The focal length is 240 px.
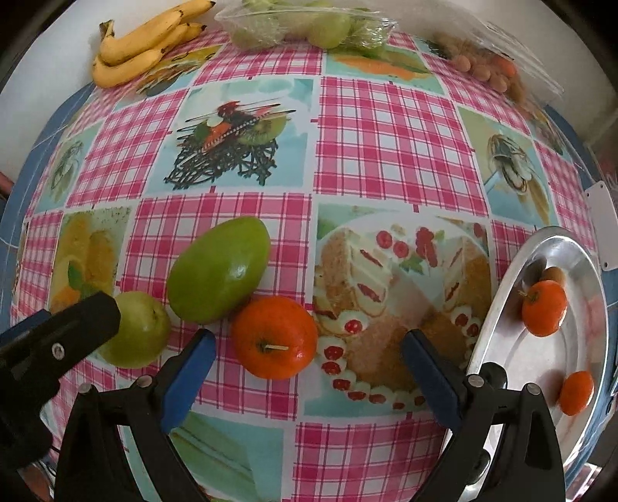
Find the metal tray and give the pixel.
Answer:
[502,309]

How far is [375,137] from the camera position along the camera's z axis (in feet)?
0.46

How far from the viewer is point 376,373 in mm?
109

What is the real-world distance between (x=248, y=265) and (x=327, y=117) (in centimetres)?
12.1

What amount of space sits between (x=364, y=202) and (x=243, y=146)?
0.09 meters

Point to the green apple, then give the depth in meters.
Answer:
(135, 330), 0.085 meters

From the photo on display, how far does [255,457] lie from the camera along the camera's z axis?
0.10m

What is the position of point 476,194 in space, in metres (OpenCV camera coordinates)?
(0.118, -0.049, 0.130)

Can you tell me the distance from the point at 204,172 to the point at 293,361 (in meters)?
0.13

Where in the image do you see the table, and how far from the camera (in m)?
(386, 155), 0.136 m

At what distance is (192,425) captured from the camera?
0.331 ft

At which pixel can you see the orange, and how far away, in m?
[275, 337], 0.087 m

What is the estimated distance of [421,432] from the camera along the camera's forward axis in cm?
9.9

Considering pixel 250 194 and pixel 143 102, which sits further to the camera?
pixel 143 102

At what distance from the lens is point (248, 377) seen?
109 millimetres

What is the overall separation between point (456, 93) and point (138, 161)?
0.977 feet

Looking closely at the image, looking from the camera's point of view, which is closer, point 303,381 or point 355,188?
point 303,381

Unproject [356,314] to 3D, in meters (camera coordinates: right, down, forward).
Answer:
(0.024, 0.025, 0.116)

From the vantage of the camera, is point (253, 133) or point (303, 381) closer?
point (303, 381)

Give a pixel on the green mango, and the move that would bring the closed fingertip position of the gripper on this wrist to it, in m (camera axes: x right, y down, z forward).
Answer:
(218, 270), offset (-0.037, -0.034, -0.039)

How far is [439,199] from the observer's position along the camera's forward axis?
0.13 meters

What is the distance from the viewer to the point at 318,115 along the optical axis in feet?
0.47
